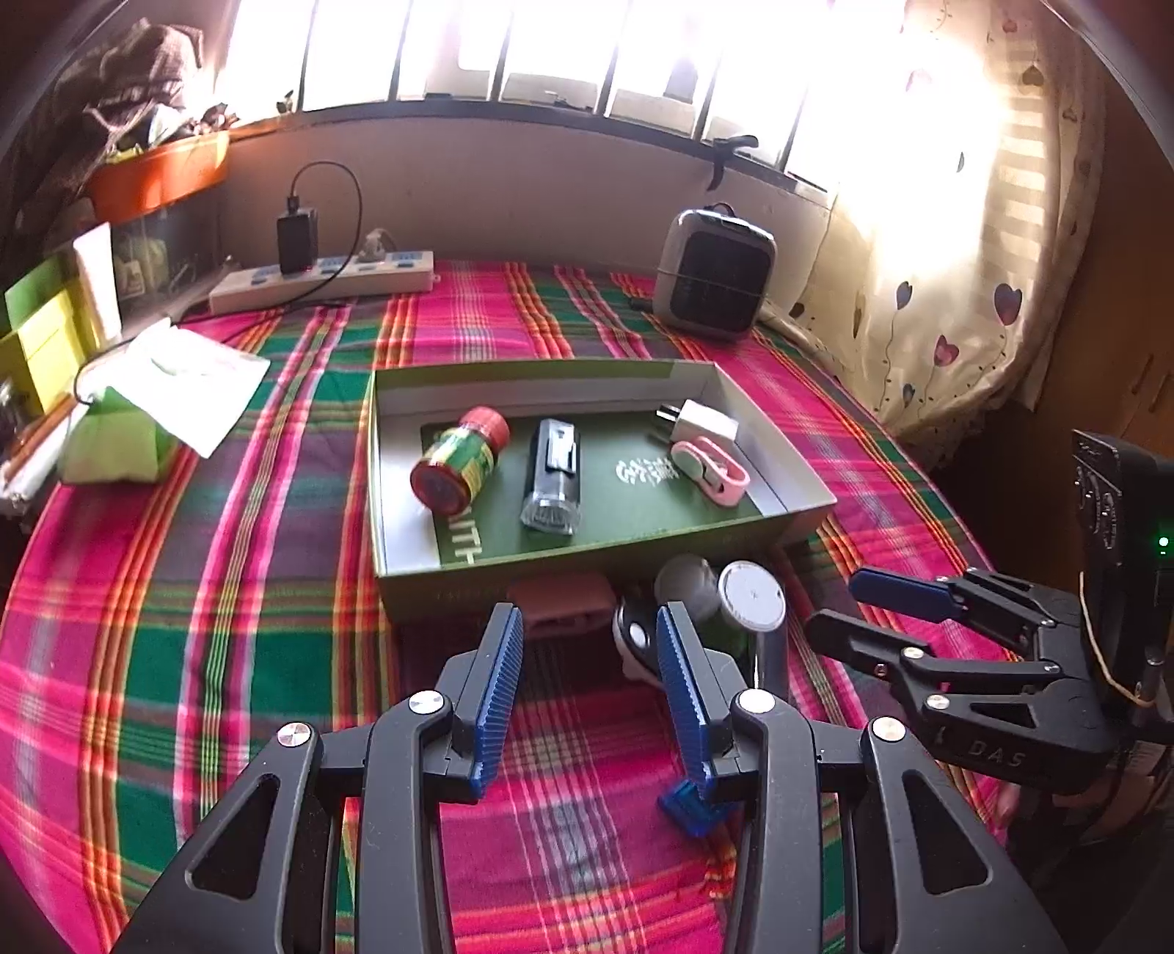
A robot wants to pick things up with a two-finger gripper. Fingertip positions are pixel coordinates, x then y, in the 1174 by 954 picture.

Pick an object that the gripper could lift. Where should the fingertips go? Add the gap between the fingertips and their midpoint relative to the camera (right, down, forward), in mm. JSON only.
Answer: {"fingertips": [[655, 428], [759, 500]], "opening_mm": 85, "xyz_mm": [77, -23, 284]}

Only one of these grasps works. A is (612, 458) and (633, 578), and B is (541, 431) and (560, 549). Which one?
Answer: B

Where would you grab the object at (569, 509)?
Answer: [[510, 479], [589, 495]]

